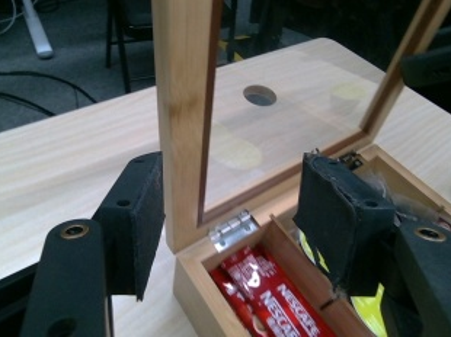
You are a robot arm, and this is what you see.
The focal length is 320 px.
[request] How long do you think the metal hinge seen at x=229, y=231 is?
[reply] 36 millimeters
